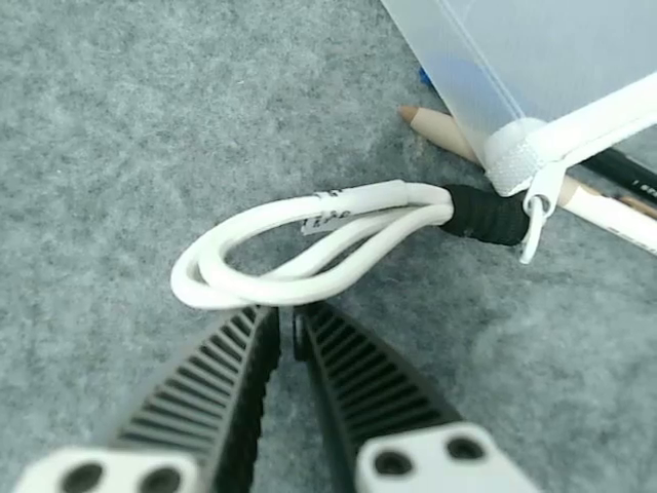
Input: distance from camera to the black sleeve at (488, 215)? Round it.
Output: About 0.14 m.
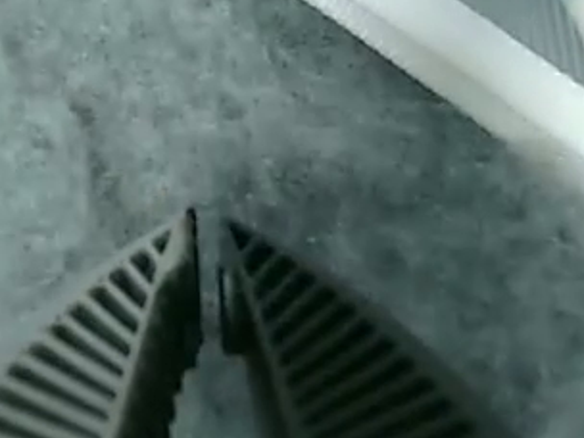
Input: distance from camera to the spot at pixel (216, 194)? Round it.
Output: About 0.17 m.
